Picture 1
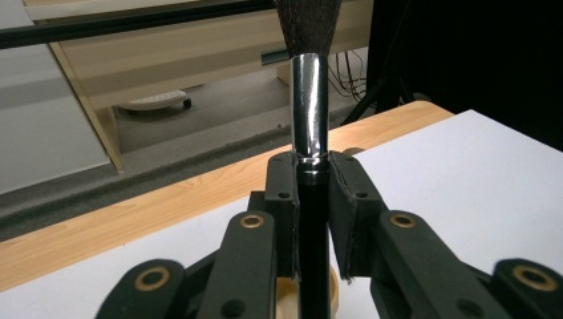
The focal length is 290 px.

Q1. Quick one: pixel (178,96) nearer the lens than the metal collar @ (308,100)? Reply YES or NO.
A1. NO

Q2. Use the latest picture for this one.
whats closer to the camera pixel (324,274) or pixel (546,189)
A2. Pixel (324,274), it seems.

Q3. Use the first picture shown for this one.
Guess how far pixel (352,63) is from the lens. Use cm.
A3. It's roughly 186.4 cm from the lens.

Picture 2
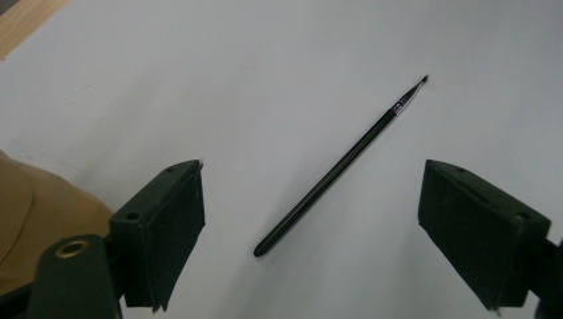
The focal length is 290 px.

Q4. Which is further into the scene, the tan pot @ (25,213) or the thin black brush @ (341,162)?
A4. The thin black brush is the farther one.

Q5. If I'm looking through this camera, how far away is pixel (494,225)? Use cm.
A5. About 6.8 cm from the camera.

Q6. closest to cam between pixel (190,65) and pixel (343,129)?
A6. Pixel (343,129) is nearer.

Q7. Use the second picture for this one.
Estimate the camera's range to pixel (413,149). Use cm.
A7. 16.1 cm.

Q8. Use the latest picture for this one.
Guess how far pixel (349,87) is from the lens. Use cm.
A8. About 18.2 cm.

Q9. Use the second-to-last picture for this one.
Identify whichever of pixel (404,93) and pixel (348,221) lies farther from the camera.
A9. Pixel (404,93), by depth.

